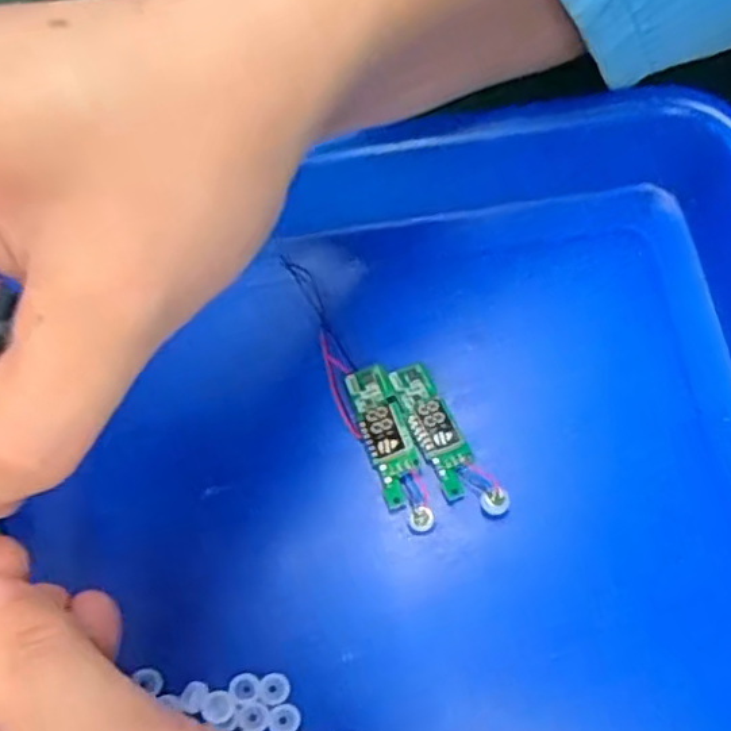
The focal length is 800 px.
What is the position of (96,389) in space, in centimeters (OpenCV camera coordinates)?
(-4.4, 0.5, 13.8)

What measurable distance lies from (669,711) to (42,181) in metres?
0.20

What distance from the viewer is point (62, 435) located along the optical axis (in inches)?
5.41

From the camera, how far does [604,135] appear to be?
25.3 cm

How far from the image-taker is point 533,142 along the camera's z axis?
0.25 metres

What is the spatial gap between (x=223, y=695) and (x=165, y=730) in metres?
0.09

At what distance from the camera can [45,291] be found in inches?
5.37

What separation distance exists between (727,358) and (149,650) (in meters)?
0.19

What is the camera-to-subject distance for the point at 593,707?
21.9 centimetres

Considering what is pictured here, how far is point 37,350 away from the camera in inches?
5.32

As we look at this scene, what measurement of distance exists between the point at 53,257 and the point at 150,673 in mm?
120

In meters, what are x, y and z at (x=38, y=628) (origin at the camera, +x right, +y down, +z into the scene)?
(-0.054, 0.045, 0.136)

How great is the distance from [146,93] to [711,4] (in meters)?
0.17

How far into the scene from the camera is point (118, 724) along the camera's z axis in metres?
0.12

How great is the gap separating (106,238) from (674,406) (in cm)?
18.6

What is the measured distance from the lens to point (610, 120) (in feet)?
0.82

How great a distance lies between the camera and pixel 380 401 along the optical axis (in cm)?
23.3

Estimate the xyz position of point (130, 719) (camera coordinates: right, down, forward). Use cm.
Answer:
(-3.5, 5.3, 11.9)
